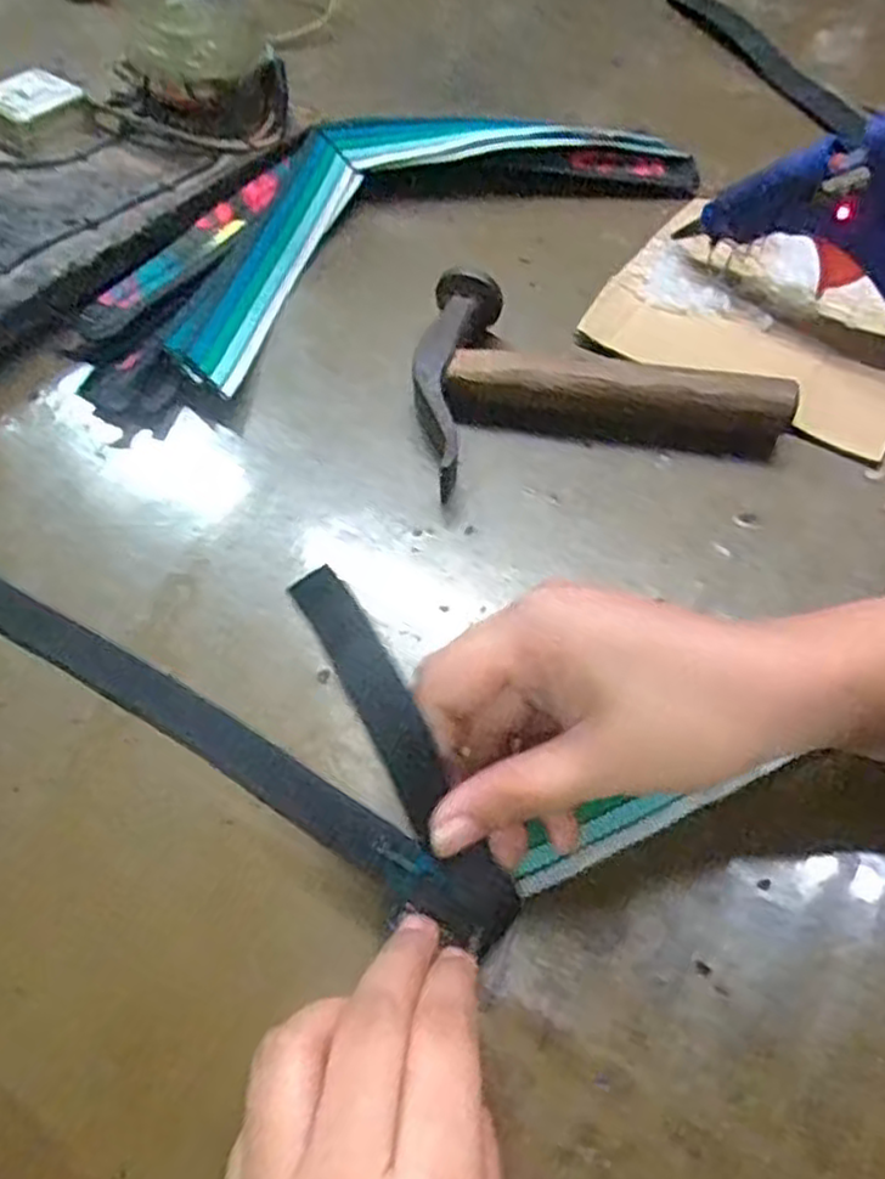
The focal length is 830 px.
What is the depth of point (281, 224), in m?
0.44
